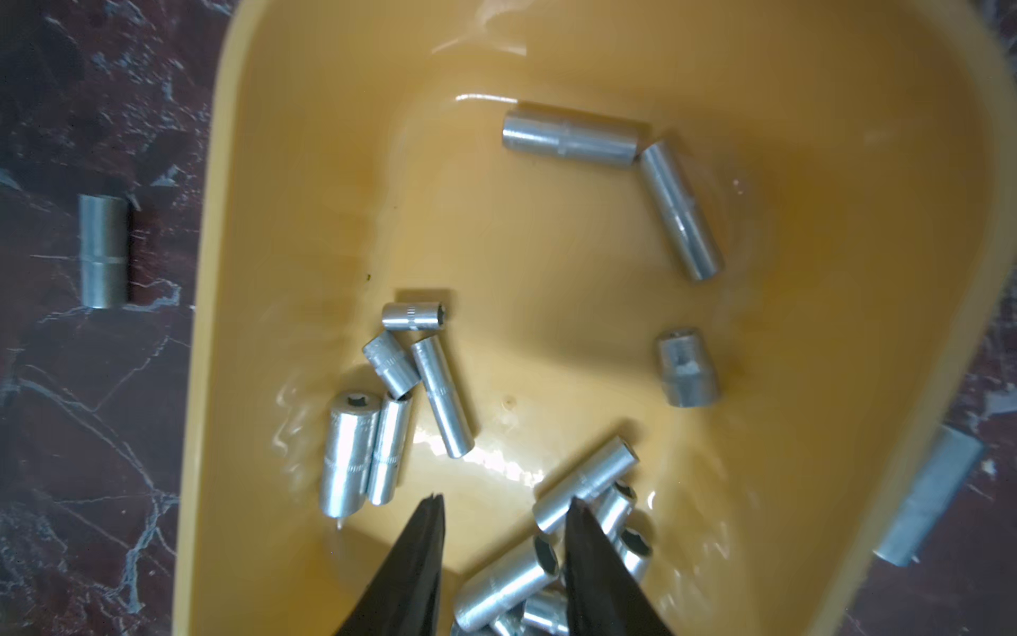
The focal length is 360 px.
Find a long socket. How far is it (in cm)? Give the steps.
Pixel: (587, 485)
Endpoints: (536, 523), (629, 446)
Size in pixels = sqrt((629 - 536)^2 + (523 - 446)^2) = 121 px
Actual size ≈ 4.7 cm
Distance = focal length * actual size / size in pixels = 360 * 4.7 / 121 = 14.0 cm
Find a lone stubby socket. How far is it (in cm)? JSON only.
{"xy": [687, 365], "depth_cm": 12.2}
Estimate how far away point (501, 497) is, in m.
0.157
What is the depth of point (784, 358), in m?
0.105
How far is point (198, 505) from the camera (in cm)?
10.3
